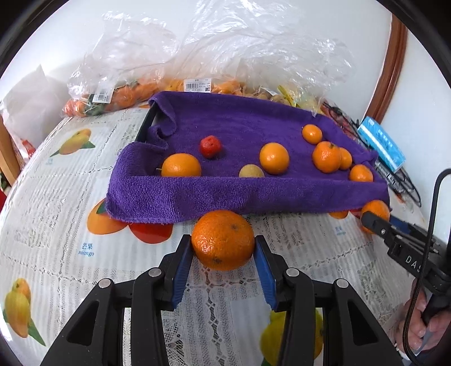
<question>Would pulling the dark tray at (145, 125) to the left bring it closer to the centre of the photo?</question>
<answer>no</answer>
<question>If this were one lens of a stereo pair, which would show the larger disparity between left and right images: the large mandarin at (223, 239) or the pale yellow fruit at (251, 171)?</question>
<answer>the large mandarin</answer>
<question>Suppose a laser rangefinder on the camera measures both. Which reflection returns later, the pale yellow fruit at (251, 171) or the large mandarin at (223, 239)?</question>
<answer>the pale yellow fruit</answer>
